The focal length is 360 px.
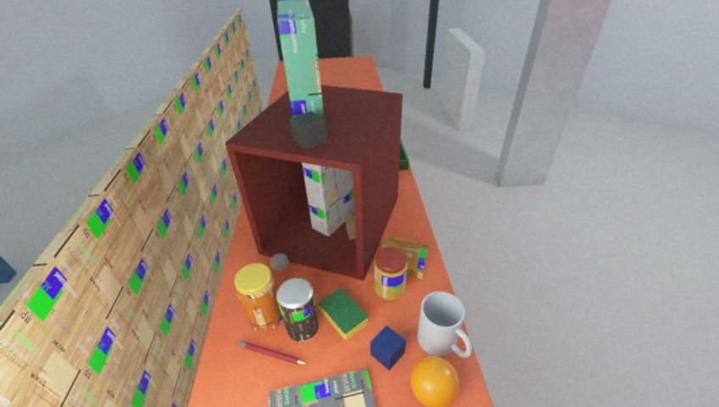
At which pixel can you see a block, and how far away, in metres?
[309, 130], 0.641 metres

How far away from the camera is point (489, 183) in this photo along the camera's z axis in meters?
2.085

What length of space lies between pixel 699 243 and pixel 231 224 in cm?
210.0

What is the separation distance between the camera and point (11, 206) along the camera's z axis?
80.87 inches

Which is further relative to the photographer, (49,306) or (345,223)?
(345,223)

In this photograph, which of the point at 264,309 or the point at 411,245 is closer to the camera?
the point at 264,309

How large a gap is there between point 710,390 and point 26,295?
1817 millimetres

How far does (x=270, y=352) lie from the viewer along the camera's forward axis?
68.3 cm

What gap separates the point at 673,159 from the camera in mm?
2214

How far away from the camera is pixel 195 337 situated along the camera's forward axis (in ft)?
3.277

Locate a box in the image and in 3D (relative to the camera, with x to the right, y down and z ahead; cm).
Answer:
[300, 56], at (-10.1, -25.3, 61.9)

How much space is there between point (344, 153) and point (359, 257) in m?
0.241

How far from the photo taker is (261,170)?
2.642ft

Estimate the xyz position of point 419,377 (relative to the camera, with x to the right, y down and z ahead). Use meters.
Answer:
(0.097, 0.284, 0.587)

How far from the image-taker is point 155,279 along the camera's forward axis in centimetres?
81.6

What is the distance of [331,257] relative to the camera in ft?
2.811

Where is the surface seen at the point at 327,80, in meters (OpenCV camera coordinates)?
(-0.156, -0.604, 1.767)

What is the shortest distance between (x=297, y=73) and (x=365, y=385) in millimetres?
562

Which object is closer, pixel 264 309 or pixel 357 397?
pixel 357 397

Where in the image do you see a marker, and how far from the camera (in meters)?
[271,353], 0.682 meters

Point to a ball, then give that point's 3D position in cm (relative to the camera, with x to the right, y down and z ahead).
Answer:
(279,262), at (-18.2, 13.4, 82.0)
